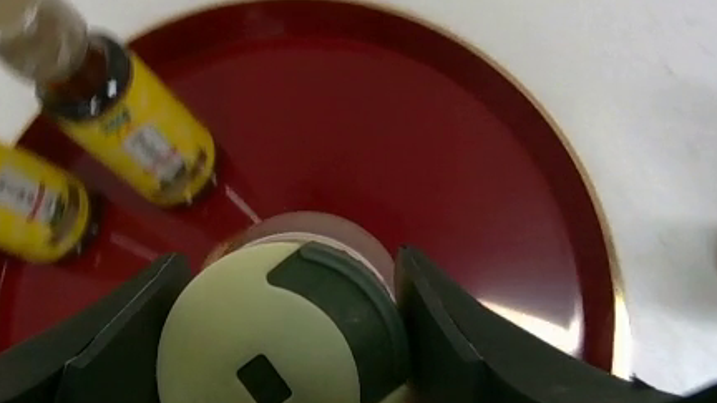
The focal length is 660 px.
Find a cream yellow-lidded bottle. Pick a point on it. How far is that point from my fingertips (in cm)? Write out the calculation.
Where the fingertips would meet: pixel (291, 266), depth ≈ 14.9 cm
Cream yellow-lidded bottle: pixel (263, 400), depth ≈ 10.5 cm
Forward = object depth - fingertip depth = 10.5 - 14.9 = -4.4 cm
Right of the fingertips ≈ -0.3 cm
Down from the fingertips ≈ 1.6 cm
Straight-line distance = √(forward² + right² + down²) = √((-4.4)² + (-0.3)² + 1.6²) = 4.7 cm
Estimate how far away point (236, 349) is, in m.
0.11
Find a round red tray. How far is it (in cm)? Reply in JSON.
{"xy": [477, 160], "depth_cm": 30.8}
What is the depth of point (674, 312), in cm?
27.5
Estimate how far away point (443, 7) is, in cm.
33.9
